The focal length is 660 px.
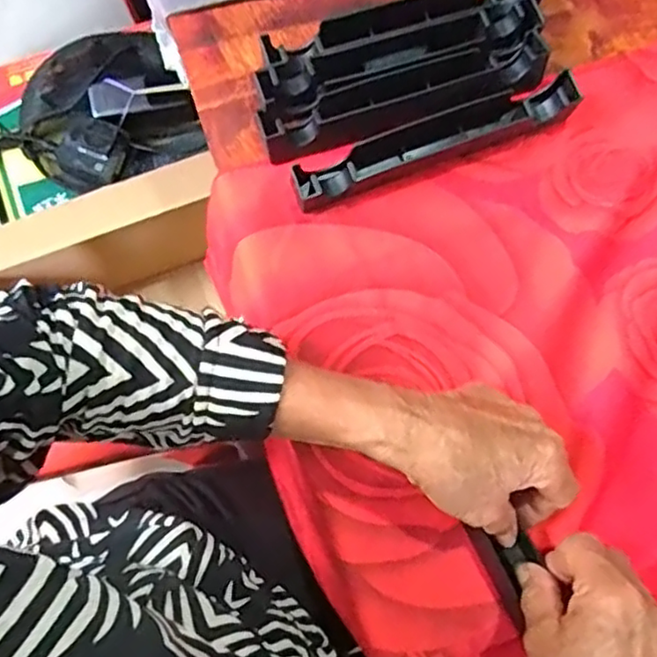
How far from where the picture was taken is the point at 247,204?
427 millimetres

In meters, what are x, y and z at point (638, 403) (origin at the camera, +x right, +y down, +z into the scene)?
(0.193, 0.047, 0.409)

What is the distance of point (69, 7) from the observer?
1.188 meters

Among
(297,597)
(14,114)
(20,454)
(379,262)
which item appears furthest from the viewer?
(14,114)

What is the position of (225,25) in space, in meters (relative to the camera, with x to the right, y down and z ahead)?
(-0.073, -0.216, 0.469)

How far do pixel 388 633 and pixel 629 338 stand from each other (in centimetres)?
23.3

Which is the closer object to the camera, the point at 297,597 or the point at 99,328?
the point at 99,328

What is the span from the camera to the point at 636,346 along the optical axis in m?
0.416

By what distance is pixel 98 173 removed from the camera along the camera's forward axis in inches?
34.61

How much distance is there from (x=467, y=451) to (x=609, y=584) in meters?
0.090

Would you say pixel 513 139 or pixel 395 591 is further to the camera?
pixel 513 139

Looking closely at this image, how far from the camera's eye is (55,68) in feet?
3.043

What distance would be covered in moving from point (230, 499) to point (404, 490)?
7.50 inches

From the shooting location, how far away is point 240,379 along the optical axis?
31.5 centimetres

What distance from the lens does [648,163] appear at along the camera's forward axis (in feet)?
1.432

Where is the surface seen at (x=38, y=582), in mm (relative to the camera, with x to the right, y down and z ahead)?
(-103, 90, 233)

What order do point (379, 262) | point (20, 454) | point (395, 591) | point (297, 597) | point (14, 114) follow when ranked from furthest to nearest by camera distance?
point (14, 114) > point (297, 597) > point (379, 262) > point (395, 591) > point (20, 454)

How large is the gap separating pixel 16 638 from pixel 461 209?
34.7 cm

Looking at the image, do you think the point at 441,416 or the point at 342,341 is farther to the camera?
the point at 342,341

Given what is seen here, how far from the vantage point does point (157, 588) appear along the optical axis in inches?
14.66

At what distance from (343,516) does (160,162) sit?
26.51 inches

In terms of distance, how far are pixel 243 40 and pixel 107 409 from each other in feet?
0.949

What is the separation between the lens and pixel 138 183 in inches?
34.87
